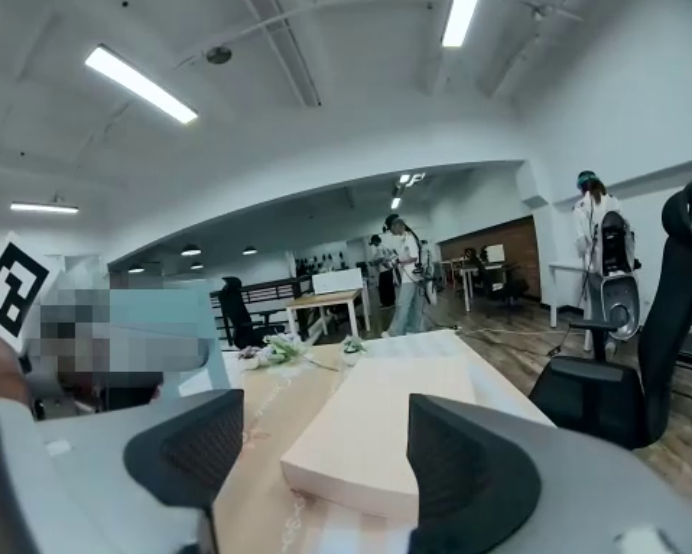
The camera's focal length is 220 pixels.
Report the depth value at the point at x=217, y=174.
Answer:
I'd estimate 288 centimeters.
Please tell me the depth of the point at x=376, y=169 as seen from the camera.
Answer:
The depth is 262 centimeters.
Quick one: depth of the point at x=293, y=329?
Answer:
Estimated at 237 centimeters.
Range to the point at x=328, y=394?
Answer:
Roughly 48 centimeters.
